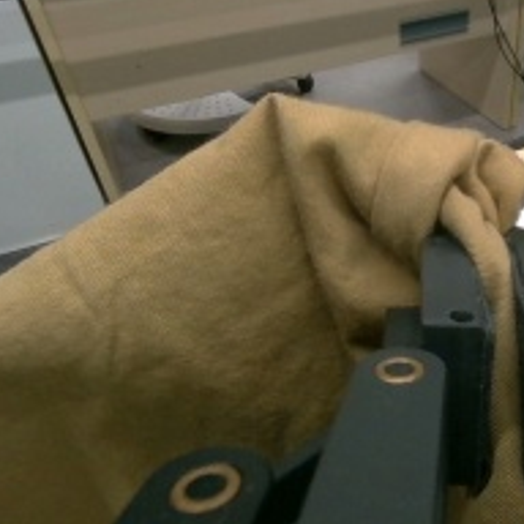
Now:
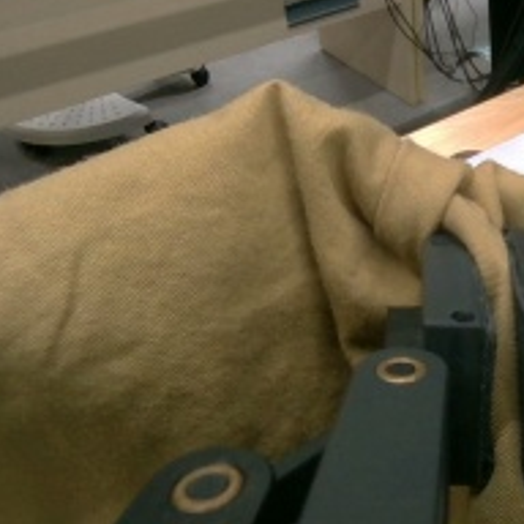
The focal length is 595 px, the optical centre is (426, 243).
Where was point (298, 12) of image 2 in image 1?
[412, 31]
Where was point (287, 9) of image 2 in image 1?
[402, 27]
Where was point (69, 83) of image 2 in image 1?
[201, 77]
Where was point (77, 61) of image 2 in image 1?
[212, 58]
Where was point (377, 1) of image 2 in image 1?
[486, 27]
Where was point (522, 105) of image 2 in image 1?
out of view
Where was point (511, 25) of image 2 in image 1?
out of view
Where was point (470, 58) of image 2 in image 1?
out of view
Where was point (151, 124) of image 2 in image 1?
hidden
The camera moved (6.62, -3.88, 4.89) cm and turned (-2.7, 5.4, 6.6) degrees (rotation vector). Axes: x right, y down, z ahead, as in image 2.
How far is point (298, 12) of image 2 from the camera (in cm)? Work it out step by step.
Same point in image 1: (412, 31)
Lens distortion: small
With the camera's turn undone = (412, 31) rotated by (2.7, -5.4, -6.6) degrees = (328, 3)
Parallax in x = 328 - 298 = 30 px
Pixels from centre = 328 - 426 = -98 px
Depth = (focal length · move right - pixels from centre · move ahead) / parallax = (595 · 6.62 - (-98) · 4.89) / 30 = (3938.9 - (-479.22)) / 30 = 4418.12 / 30 = 147.3 cm
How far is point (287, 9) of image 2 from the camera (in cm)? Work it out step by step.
Same point in image 1: (402, 27)
Lens distortion: small
With the camera's turn undone = (402, 27) rotated by (2.7, -5.4, -6.6) degrees = (317, 0)
Parallax in x = 317 - 287 = 30 px
Pixels from centre = 317 - 426 = -109 px
Depth = (focal length · move right - pixels from centre · move ahead) / parallax = (595 · 6.62 - (-109) · 4.89) / 30 = (3938.9 - (-533.01)) / 30 = 4471.91 / 30 = 149.1 cm
